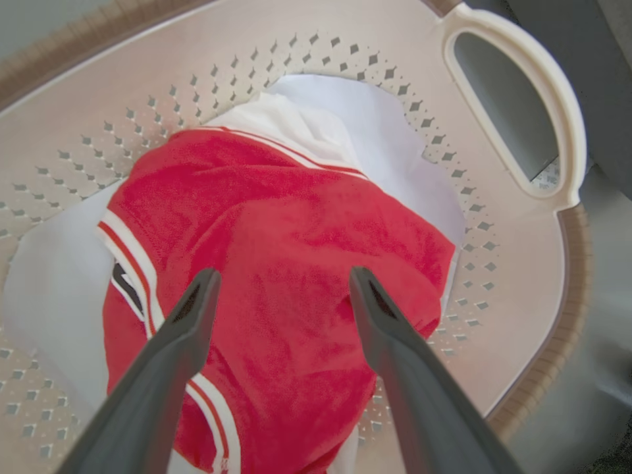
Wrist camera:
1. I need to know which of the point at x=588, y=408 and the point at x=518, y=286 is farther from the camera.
The point at x=588, y=408 is further away.
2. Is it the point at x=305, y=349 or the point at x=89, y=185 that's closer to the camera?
The nearer one is the point at x=305, y=349.
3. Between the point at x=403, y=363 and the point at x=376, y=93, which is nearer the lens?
The point at x=403, y=363 is nearer the lens.
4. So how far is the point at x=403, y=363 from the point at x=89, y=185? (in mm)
The distance is about 203 mm.
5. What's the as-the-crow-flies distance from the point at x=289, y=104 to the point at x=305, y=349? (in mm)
Best guess: 162 mm.
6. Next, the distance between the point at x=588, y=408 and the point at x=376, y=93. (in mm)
They're about 383 mm apart.
